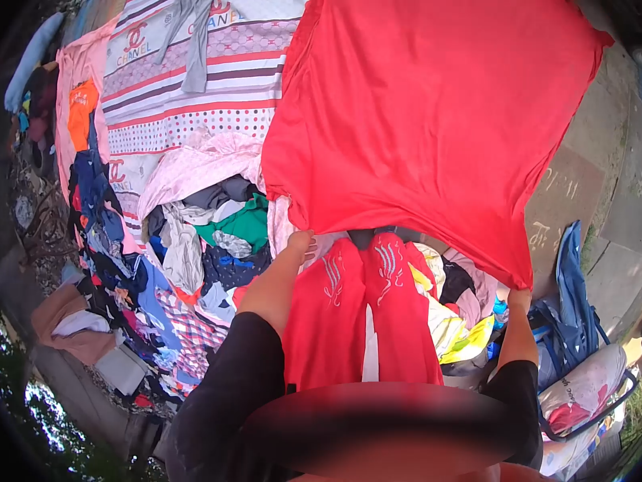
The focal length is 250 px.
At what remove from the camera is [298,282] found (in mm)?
896

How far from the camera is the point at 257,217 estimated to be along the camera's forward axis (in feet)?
2.939

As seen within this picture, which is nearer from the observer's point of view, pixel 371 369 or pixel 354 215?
pixel 371 369

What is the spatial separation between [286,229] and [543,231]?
3.982 feet

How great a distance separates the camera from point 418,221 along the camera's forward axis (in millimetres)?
805

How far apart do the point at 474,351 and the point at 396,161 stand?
3.500ft

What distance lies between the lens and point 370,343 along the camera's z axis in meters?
0.609

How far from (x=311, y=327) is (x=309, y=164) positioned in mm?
558

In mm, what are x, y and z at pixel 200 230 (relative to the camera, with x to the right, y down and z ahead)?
(-503, -40, 944)

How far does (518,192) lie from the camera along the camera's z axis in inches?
30.54

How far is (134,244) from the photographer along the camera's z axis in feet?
4.329

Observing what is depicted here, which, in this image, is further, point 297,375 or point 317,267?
point 317,267

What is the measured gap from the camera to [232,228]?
0.905 meters

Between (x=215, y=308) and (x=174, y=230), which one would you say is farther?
(x=215, y=308)

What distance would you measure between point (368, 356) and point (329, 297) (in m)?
0.299

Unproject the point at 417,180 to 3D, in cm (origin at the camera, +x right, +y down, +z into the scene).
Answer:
(37.3, -23.4, 88.3)

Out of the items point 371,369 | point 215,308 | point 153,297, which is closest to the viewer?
point 371,369

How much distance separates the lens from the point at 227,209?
89.7cm

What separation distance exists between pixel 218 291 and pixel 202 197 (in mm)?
416

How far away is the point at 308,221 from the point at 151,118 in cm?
104.0

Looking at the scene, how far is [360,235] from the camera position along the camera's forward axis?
99.7cm

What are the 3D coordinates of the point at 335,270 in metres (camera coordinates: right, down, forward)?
(0.054, 0.110, 0.919)

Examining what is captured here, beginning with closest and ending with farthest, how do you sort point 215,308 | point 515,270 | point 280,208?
point 515,270
point 280,208
point 215,308
